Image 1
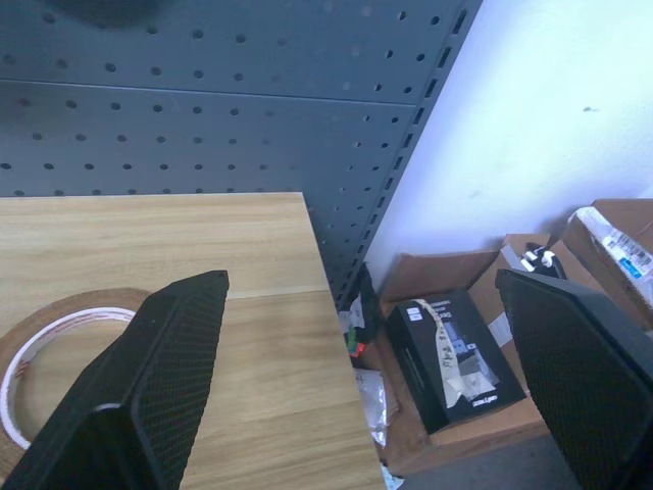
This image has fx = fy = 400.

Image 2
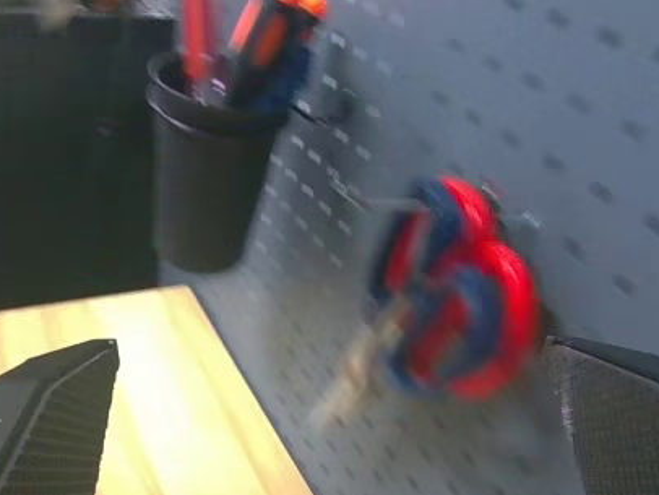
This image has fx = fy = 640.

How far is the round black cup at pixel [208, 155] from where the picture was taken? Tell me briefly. Around 33.0 centimetres.
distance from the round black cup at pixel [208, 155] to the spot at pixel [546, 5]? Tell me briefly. Around 16.8 centimetres.
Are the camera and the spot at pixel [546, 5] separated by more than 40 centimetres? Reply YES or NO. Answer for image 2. NO
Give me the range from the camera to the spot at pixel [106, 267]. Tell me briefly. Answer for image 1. Approximately 26.1 centimetres.
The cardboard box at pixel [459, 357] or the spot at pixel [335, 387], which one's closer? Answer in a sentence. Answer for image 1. It's the spot at pixel [335, 387].
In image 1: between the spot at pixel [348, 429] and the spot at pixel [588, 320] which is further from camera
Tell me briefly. The spot at pixel [348, 429], I'd say.
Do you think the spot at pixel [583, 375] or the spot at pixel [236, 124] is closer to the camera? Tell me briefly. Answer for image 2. The spot at pixel [583, 375], I think.
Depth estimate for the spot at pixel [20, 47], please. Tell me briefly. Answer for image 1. Close to 21.3 centimetres.
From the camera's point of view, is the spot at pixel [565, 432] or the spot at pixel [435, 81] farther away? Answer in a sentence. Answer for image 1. The more distant is the spot at pixel [435, 81].
